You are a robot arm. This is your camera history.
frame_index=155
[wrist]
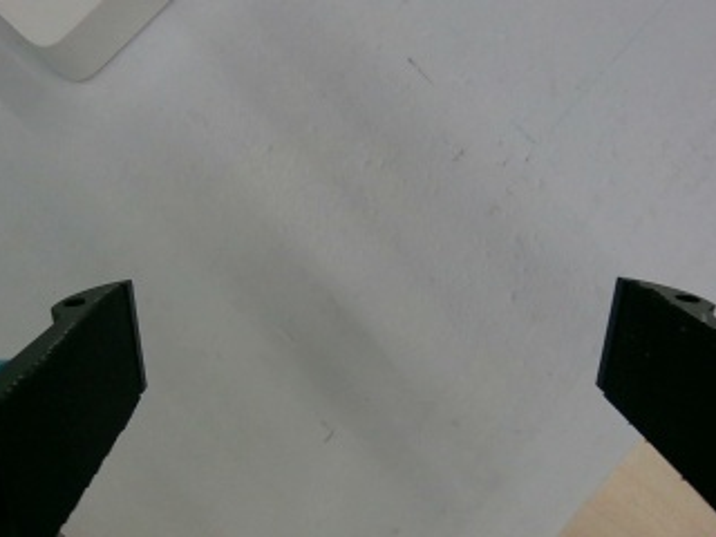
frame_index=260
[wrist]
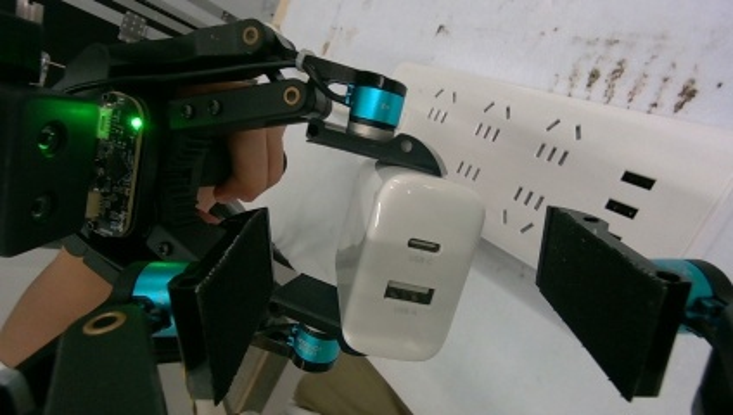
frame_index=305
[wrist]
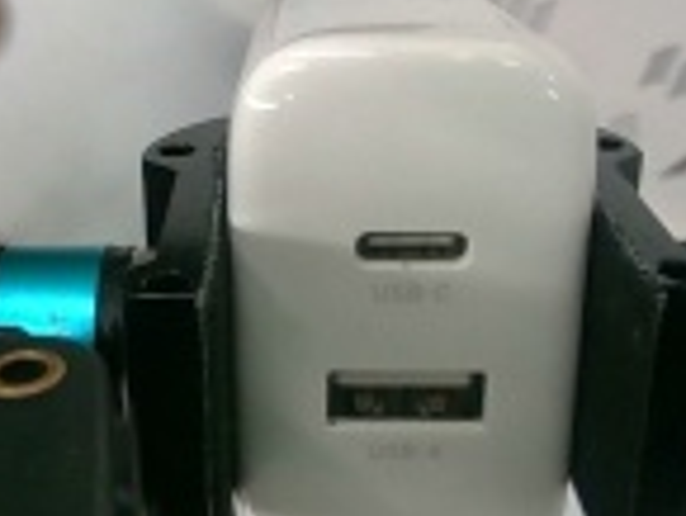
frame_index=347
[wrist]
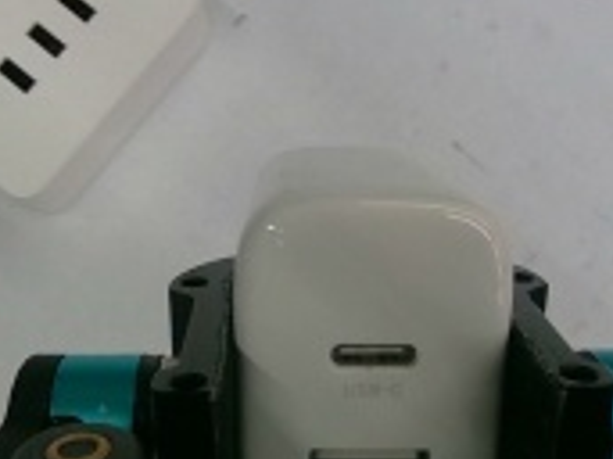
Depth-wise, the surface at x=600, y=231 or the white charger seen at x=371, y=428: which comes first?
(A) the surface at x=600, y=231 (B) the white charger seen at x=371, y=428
(B) the white charger seen at x=371, y=428
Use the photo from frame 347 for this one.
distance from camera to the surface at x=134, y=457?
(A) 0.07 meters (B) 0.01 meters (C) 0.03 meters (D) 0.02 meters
(A) 0.07 meters
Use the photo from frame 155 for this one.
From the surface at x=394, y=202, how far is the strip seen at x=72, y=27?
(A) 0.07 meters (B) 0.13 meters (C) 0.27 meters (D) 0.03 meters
(B) 0.13 meters
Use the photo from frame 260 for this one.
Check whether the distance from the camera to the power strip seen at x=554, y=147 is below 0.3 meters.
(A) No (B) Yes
(B) Yes
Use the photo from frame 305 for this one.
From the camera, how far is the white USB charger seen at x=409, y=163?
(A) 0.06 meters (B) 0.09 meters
(B) 0.09 meters
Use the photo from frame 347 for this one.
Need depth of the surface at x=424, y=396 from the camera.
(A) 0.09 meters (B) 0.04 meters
(A) 0.09 meters
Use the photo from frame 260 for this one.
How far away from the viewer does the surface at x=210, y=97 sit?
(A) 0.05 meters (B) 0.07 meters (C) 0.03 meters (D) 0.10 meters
(D) 0.10 meters
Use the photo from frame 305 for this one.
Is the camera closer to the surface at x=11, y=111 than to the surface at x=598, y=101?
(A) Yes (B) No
(B) No
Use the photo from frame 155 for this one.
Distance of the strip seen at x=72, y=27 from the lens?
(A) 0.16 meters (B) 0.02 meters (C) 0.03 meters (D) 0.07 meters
(A) 0.16 meters
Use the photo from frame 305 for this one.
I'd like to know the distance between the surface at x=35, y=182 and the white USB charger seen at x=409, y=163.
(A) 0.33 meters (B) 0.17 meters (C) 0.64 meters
(A) 0.33 meters
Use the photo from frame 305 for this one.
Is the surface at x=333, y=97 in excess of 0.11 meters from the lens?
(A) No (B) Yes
(A) No
